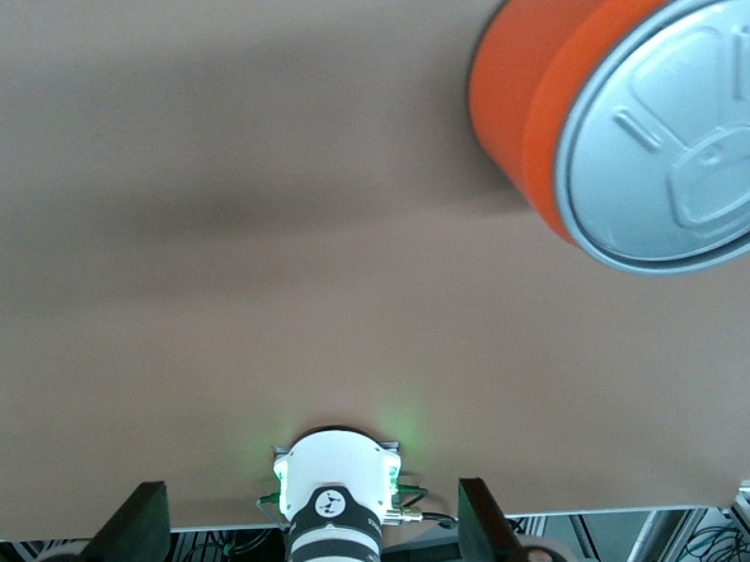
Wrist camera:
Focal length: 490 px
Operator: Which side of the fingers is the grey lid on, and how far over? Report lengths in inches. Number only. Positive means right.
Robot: +7.3
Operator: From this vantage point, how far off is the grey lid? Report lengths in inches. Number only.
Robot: 10.8
